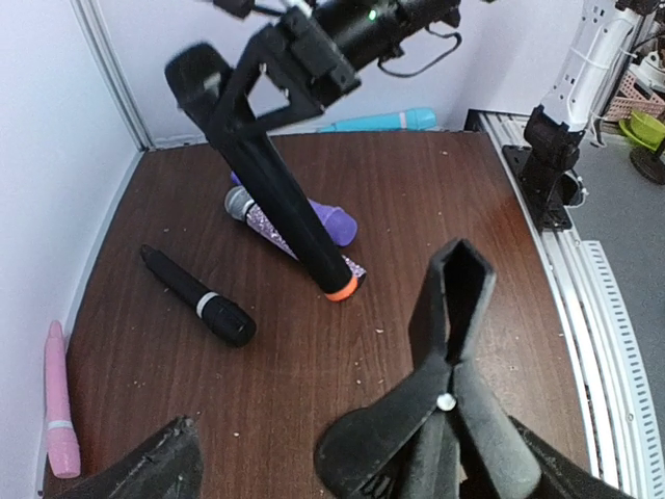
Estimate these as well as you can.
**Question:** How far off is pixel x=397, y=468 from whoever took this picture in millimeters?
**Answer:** 68

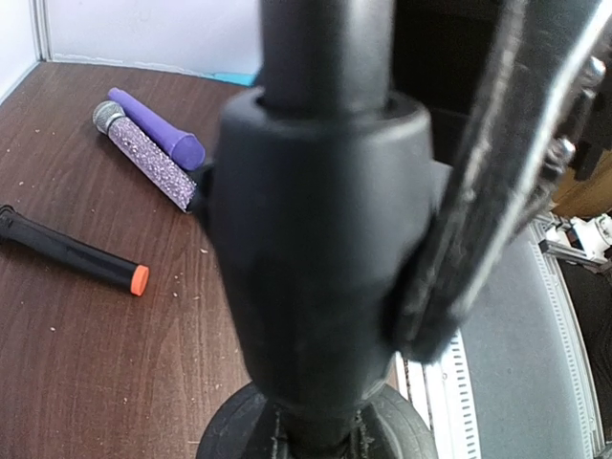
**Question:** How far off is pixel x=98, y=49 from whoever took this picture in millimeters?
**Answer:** 514

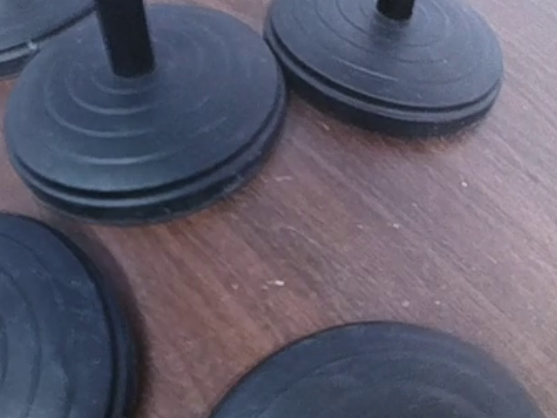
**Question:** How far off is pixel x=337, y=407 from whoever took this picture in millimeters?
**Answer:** 114

